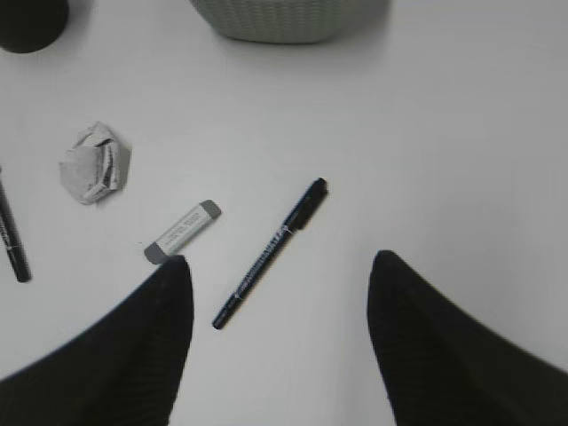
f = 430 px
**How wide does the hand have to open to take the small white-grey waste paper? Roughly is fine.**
0.06 metres

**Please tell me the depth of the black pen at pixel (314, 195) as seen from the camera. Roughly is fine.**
0.33 metres

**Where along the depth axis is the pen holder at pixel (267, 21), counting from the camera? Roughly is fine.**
0.33 metres

